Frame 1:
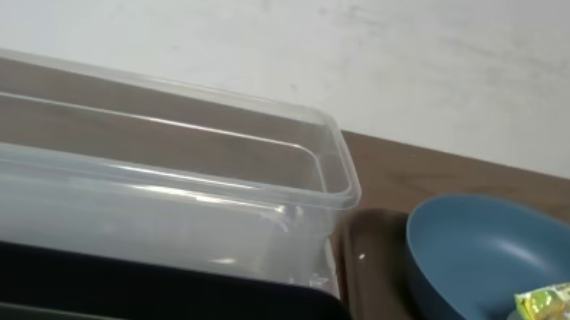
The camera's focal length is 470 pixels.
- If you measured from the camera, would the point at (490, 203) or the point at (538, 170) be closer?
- the point at (490, 203)
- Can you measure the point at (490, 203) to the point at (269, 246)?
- ~9.2 inches
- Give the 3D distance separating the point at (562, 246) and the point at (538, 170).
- ~10.7 inches
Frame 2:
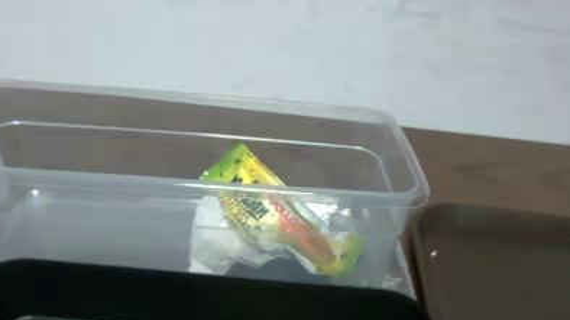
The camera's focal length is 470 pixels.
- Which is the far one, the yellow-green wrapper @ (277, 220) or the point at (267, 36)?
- the point at (267, 36)
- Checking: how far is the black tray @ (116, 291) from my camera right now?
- ~11.4 inches
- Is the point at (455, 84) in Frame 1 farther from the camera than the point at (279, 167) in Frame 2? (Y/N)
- Y
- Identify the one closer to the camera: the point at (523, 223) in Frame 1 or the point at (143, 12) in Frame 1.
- the point at (523, 223) in Frame 1
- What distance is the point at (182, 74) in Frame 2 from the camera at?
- ~23.8 inches
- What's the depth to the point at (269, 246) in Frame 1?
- ~11.8 inches
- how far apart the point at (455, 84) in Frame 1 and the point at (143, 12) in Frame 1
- ~15.2 inches
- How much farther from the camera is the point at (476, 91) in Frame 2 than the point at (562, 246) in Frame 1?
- 7.1 inches
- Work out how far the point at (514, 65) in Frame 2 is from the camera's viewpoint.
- ~22.3 inches
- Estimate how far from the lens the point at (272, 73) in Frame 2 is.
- ~23.5 inches
